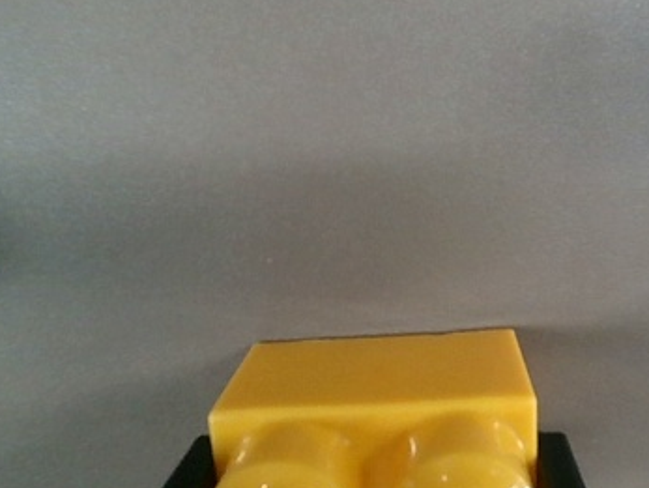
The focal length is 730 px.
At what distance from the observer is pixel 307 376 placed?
15.7 centimetres

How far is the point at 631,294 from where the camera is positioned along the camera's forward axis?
0.164 metres

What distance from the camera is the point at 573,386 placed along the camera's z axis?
0.171 m

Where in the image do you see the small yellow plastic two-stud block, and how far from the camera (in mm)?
(371, 453), 141 mm

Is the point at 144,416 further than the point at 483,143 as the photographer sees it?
Yes

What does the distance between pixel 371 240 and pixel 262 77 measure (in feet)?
0.145

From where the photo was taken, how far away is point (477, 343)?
0.536 ft

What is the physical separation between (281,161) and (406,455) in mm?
70

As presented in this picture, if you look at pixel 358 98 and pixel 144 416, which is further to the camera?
pixel 144 416

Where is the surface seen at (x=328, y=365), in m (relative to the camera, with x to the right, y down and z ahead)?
(0.001, 0.026, 0.161)

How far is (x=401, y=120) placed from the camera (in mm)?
162

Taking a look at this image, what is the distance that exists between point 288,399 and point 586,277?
0.241 feet

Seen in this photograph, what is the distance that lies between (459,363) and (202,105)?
3.17 inches

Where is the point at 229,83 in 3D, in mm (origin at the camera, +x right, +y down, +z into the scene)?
(-21, -36, 165)

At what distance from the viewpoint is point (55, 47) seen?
16.8 cm

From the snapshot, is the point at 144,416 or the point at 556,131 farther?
the point at 144,416

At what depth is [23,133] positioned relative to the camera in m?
0.173

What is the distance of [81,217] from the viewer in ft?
0.576
